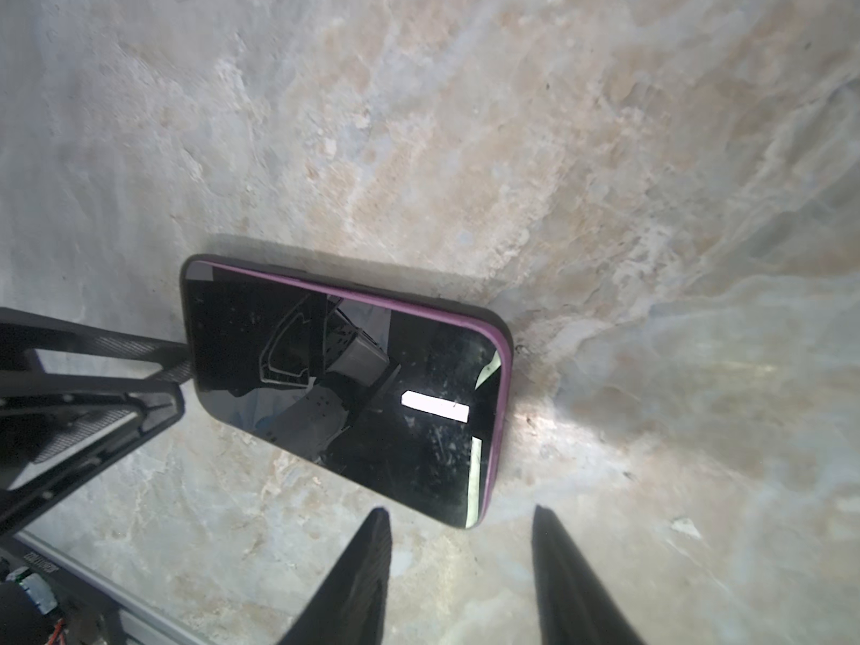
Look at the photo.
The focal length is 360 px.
distance from camera to the phone: 13.4 centimetres.
the phone real width: 7.6 centimetres.
